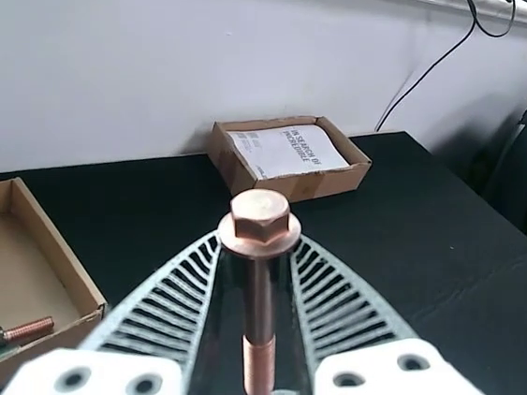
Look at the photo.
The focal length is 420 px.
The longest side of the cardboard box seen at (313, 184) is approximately 197 millimetres.
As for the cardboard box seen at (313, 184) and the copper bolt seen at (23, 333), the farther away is the cardboard box.
